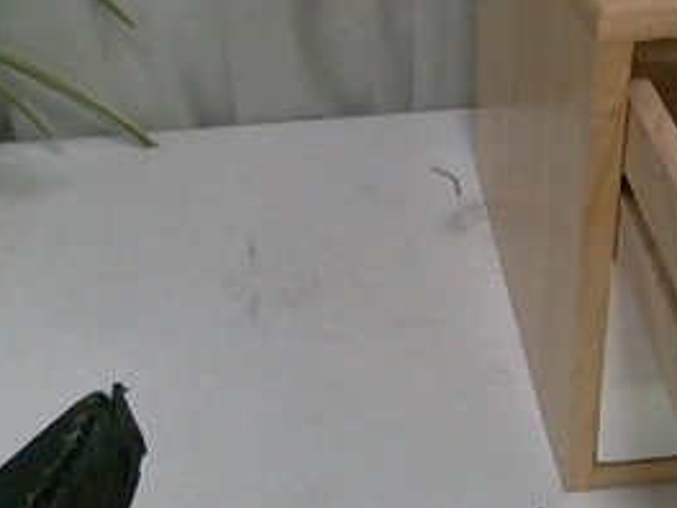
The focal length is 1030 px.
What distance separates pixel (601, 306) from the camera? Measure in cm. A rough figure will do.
35 centimeters.
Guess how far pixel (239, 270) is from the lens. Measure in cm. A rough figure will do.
54 centimeters.
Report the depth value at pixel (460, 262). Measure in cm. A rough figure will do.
53 centimeters.
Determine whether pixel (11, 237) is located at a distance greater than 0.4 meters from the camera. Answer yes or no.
Yes.
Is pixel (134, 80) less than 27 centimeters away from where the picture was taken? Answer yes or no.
No.
